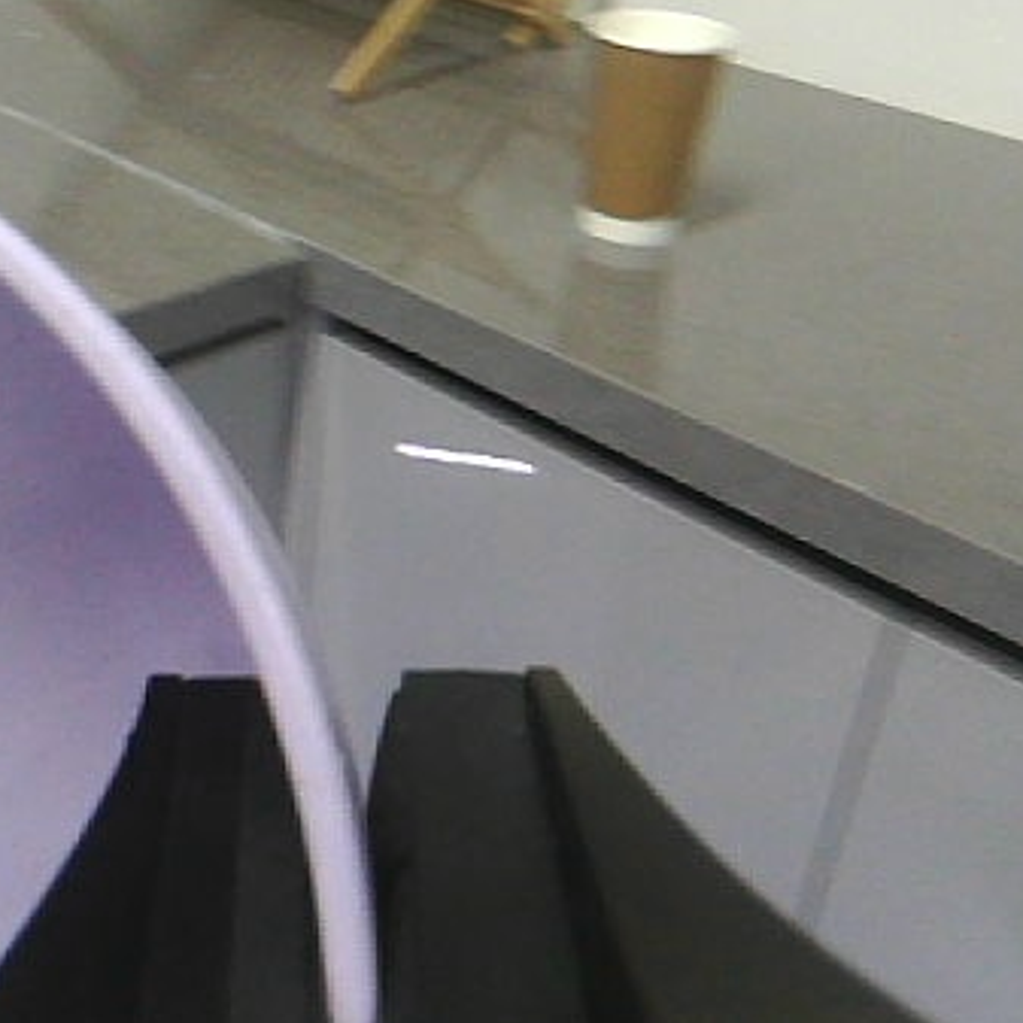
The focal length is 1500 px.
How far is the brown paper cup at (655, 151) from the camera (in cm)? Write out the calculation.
True span ≈ 15.0 cm
Endpoints: (651, 240), (662, 12)
Span in the image = sqrt((662 - 651)^2 + (240 - 12)^2) = 228 px
Distance from the camera = focal length * true span / span in the image = 1500 * 15.0 / 228 = 98.7 cm
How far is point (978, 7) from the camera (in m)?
1.238
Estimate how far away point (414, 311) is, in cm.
91.8
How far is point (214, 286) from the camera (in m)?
0.915
